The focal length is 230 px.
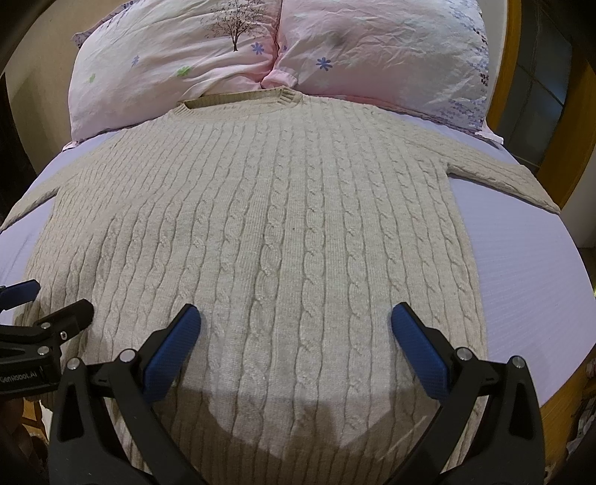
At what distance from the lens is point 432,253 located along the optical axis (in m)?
0.124

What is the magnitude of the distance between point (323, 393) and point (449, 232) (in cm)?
12.7

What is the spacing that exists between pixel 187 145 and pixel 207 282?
148mm

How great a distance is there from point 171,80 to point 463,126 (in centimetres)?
55.1

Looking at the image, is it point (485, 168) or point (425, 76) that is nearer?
point (485, 168)

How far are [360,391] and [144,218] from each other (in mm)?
161

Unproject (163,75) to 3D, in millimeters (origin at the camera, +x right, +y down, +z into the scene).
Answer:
(-232, -295, 263)

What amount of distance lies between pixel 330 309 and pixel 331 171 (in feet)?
0.327

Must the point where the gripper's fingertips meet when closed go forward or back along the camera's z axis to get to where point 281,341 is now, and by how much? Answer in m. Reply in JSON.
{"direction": "back", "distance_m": 0.032}

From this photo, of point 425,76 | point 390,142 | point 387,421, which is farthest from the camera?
point 425,76

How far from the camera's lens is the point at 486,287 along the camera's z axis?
0.421 ft

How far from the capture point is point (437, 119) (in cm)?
32.7

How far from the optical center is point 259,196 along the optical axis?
0.143 m

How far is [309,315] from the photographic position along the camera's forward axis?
10.4cm

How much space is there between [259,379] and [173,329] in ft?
0.141

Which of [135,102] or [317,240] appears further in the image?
[135,102]

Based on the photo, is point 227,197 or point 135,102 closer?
point 227,197

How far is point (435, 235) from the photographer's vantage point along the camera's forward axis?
0.132 m

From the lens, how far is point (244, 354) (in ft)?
0.307

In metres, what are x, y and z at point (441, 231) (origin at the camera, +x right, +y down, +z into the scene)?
(0.097, -0.010, 0.133)

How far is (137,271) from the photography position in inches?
4.43

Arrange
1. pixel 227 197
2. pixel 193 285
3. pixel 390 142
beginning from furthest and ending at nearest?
pixel 390 142 > pixel 227 197 > pixel 193 285

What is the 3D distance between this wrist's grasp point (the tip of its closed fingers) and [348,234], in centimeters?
5.2

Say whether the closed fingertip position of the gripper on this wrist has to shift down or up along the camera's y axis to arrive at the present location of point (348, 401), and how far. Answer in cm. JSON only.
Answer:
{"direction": "down", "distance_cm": 3.2}

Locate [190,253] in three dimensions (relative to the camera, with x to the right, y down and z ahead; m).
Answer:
(-0.061, 0.004, 0.120)

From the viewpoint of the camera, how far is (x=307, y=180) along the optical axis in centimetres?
15.3

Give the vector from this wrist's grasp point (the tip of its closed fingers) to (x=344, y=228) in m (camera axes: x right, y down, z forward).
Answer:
(0.026, -0.047, 0.003)
